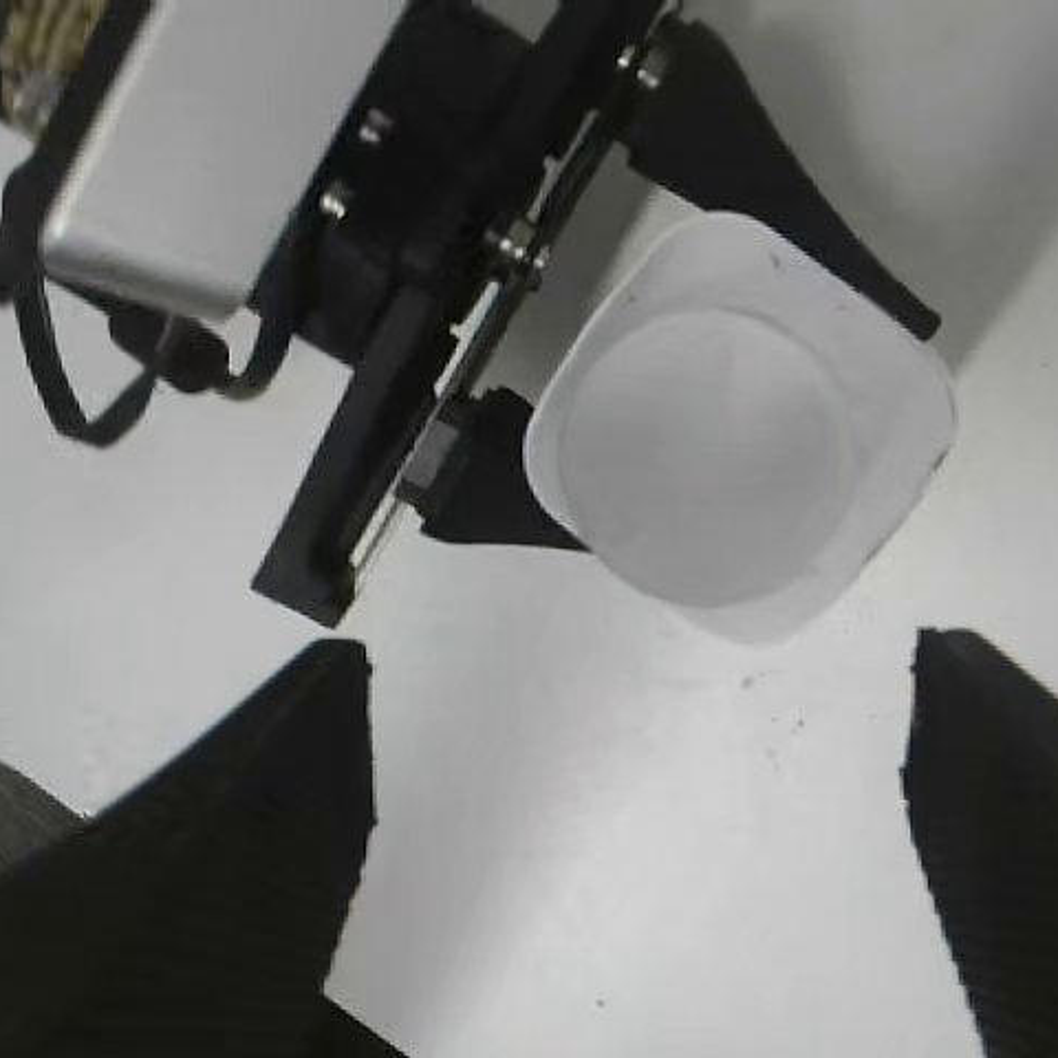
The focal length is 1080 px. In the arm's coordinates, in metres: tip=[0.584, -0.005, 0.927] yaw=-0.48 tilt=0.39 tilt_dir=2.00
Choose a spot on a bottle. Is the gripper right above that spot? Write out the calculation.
Bottle: pixel (900, 455)
Spot straight below the gripper: (706, 631)
Error right in the image ≈ 0.023 m
Error up in the image ≈ 0.021 m
Image right, in the arm's axes = (cos(yaw), sin(yaw)) = (cos(-0.48), sin(-0.48)) = (0.887, -0.462)
Image up, in the arm's axes = (-sin(yaw), cos(yaw)) = (0.462, 0.887)
Move = error right * image right + error up * image up = 0.023 * (0.887, -0.462) + 0.021 * (0.462, 0.887) = (0.030, 0.008) m
Goal = tip + move = (0.584, -0.005) + (0.030, 0.008) = (0.614, 0.003) m
Length of the move = sqrt(0.030^2 + 0.008^2) = 0.031 m
Lined up (within 0.02 m)? 0.031 >= 0.02, so no
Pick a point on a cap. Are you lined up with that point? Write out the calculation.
Cap: pixel (715, 430)
Spot straight below the gripper: (706, 631)
Error right in the image ≈ 0.000 m
Error up in the image ≈ 0.027 m
Image right, in the arm's axes = (cos(yaw), sin(yaw)) = (cos(-0.48), sin(-0.48)) = (0.887, -0.462)
Image up, in the arm's axes = (-sin(yaw), cos(yaw)) = (0.462, 0.887)
Move = error right * image right + error up * image up = 0.000 * (0.887, -0.462) + 0.027 * (0.462, 0.887) = (0.012, 0.024) m
Goal = tip + move = (0.584, -0.005) + (0.012, 0.024) = (0.596, 0.019) m
Length of the move = sqrt(0.012^2 + 0.024^2) = 0.027 m
Lined up (within 0.02 m)? 0.027 >= 0.02, so no
